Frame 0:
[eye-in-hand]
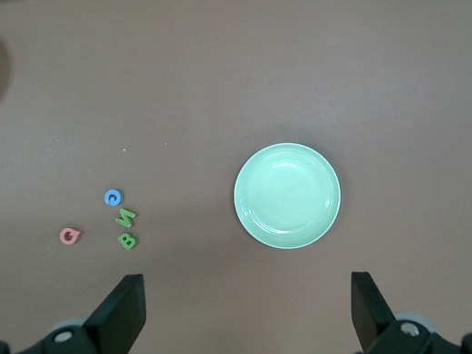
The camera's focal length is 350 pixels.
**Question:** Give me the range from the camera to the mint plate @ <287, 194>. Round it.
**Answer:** 67 cm

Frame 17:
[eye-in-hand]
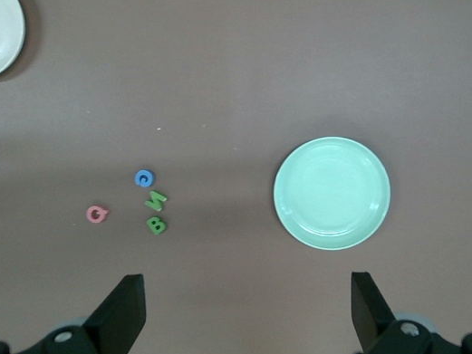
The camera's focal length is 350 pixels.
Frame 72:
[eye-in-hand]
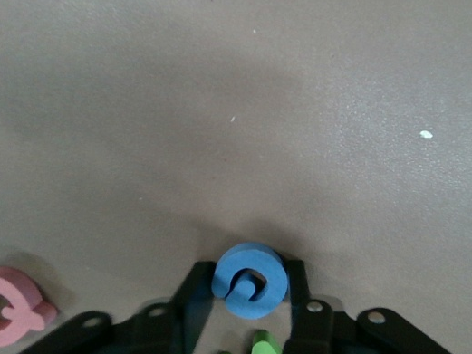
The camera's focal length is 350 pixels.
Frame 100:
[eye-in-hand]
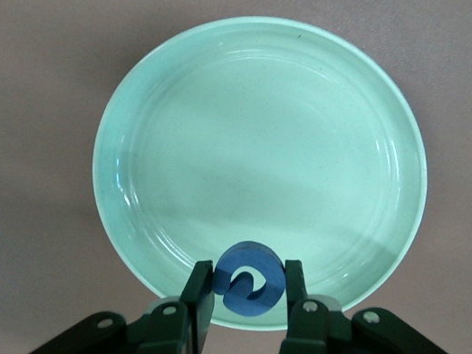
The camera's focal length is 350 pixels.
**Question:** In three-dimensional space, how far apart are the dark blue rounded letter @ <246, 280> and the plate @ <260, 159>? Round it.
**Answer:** 9 cm

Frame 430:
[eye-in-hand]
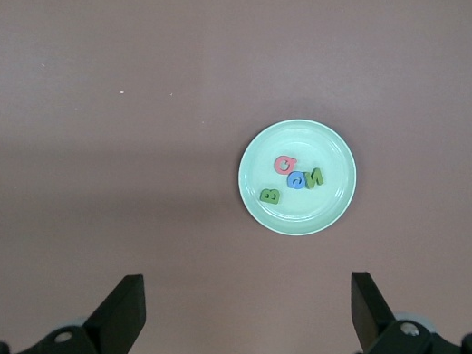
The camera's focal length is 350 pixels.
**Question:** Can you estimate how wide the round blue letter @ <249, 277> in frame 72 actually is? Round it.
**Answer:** 3 cm

